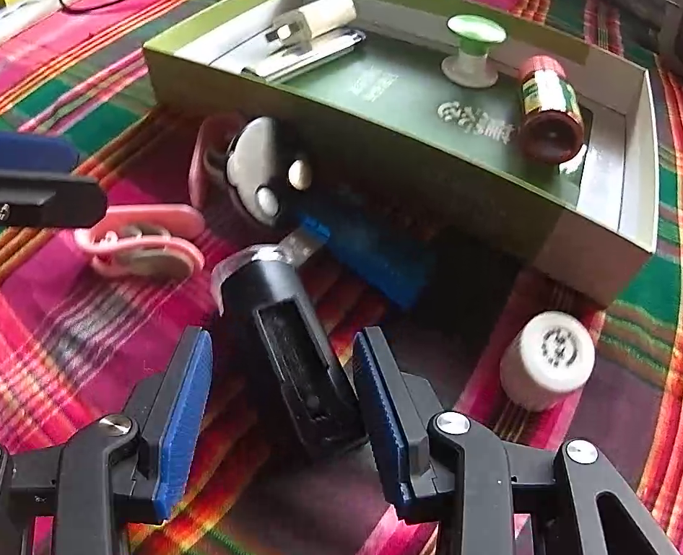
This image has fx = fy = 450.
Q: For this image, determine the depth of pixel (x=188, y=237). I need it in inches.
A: 6.1 in.
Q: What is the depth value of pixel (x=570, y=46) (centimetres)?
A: 20.9 cm.
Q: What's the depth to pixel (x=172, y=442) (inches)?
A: 3.0 in.
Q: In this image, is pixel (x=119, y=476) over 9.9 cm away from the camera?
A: No.
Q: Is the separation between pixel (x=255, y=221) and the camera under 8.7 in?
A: Yes.
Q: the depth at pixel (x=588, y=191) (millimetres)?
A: 185 mm.
